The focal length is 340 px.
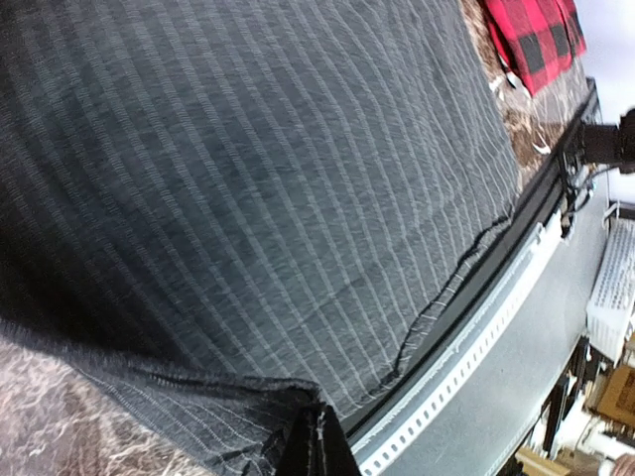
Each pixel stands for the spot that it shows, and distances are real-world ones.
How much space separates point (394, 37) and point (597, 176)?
0.52 m

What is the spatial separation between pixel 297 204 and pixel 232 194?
3.3 cm

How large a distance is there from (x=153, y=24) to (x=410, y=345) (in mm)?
246

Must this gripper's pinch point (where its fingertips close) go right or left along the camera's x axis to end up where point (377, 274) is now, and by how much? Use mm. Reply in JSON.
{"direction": "right", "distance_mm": 39}

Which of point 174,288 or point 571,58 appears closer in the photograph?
point 174,288

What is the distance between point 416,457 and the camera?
0.29 metres

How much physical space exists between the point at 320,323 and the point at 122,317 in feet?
0.35

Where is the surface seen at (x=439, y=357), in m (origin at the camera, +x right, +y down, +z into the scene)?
(0.112, 0.102, 0.266)

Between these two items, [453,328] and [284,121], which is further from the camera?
[453,328]

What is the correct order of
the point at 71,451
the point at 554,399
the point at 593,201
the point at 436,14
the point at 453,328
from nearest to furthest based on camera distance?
the point at 71,451 → the point at 436,14 → the point at 453,328 → the point at 593,201 → the point at 554,399

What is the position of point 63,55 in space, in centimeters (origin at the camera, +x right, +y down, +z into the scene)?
(-10.4, -7.8, 10.3)

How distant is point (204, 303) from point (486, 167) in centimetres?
22.0

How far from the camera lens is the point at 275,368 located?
17.7 centimetres

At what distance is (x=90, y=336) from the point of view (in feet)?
0.42

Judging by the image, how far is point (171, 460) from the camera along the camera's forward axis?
16.2cm

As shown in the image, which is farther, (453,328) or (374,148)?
(453,328)

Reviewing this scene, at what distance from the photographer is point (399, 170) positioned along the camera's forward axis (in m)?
0.19

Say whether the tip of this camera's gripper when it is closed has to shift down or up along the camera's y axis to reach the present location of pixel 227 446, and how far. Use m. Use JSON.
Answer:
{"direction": "down", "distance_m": 0.059}

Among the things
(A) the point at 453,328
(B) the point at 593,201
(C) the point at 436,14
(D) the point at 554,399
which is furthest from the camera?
(D) the point at 554,399

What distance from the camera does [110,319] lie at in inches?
5.20

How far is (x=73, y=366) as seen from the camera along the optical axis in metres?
0.13

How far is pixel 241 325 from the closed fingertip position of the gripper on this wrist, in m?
0.08

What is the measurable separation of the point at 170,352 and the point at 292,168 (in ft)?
0.35

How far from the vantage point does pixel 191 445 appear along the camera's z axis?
0.16m

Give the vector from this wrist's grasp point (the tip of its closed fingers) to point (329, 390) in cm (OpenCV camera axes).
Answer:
(1.1, 3.9, 10.4)

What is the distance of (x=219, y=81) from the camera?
14.0cm

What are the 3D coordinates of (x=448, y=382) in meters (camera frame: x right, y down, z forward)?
(0.133, 0.135, 0.285)
